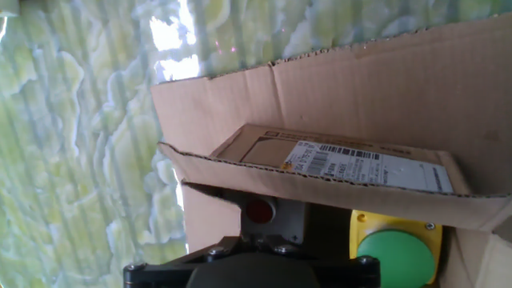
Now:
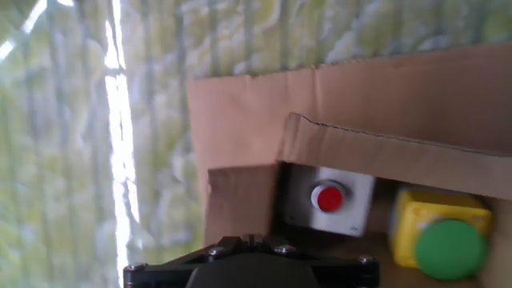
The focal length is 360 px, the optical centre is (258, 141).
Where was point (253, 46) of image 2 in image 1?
[209, 45]
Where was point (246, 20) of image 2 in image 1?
[198, 18]
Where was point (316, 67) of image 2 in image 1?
[273, 64]
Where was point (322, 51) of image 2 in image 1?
[279, 45]
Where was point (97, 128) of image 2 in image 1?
[86, 135]
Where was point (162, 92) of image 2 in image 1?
[133, 98]
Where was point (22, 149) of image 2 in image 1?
[31, 156]
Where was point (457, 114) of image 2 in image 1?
[434, 104]
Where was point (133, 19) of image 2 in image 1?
[95, 27]
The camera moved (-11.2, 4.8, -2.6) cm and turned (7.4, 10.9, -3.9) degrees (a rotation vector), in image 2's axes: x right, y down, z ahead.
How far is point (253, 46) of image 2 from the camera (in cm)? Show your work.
Match in image 1: (209, 45)
Lens distortion: small
Without the rotation = (209, 45) rotated by (-7.4, -10.9, 3.9) degrees = (144, 85)
Shift in x = 144 - 253 = -109 px
Pixels from centre = 144 - 258 = -114 px
Depth = (focal length * move right - pixels from centre * move ahead) / shift = (360 * (-11.2) - (-114) * (-2.6)) / (-109) = (-4032 - 296.4) / (-109) = -4328.4 / (-109) = 39.7 cm
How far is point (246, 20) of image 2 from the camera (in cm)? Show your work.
Match in image 1: (198, 18)
Lens distortion: small
Without the rotation = (198, 18) rotated by (-7.4, -10.9, 3.9) degrees = (135, 57)
Shift in x = 135 - 246 = -111 px
Pixels from centre = 135 - 258 = -123 px
Depth = (focal length * move right - pixels from centre * move ahead) / shift = (360 * (-11.2) - (-123) * (-2.6)) / (-111) = (-4032 - 319.8) / (-111) = -4351.8 / (-111) = 39.2 cm
